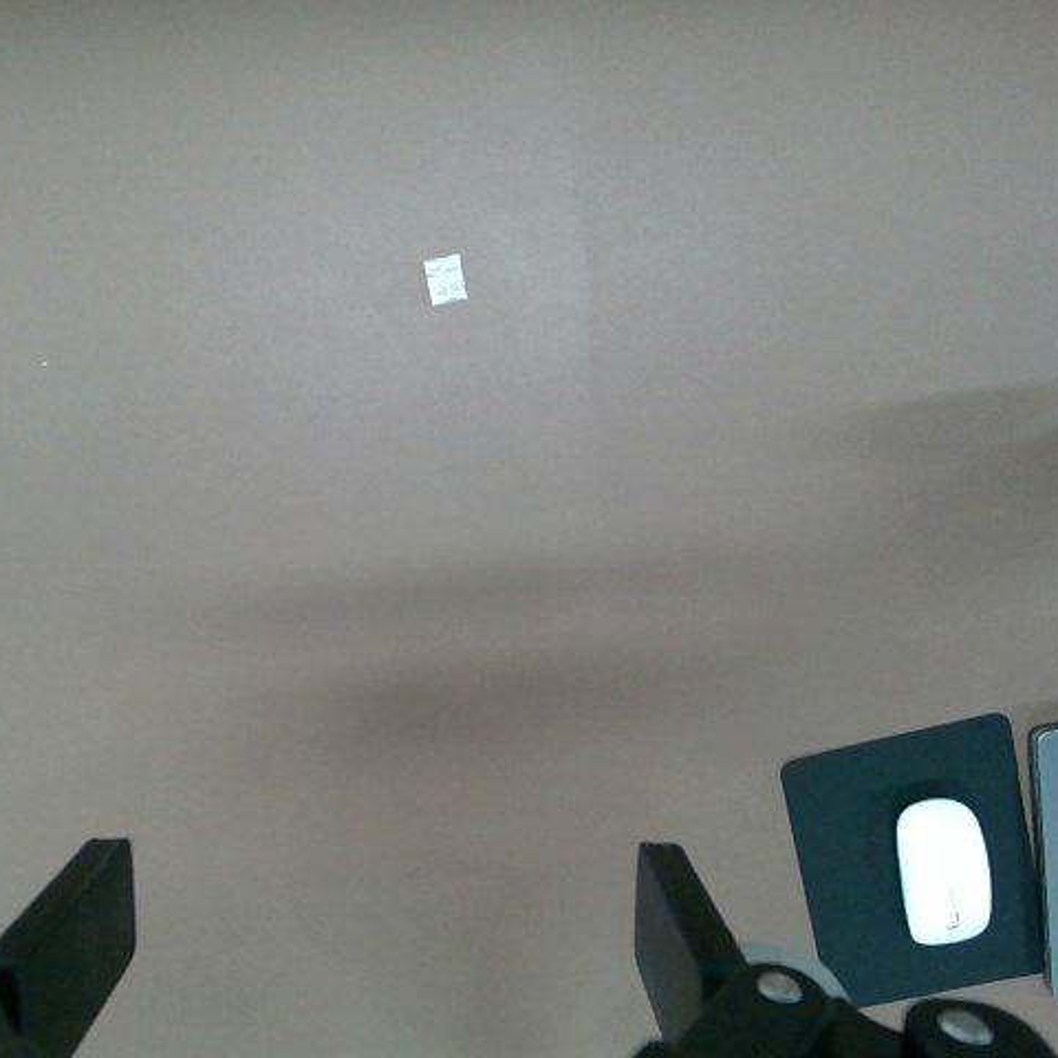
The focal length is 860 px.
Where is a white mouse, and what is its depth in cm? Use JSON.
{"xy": [946, 880], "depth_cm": 59.9}
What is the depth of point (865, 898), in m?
0.616
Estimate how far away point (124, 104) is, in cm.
54.8
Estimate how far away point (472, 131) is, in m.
0.542
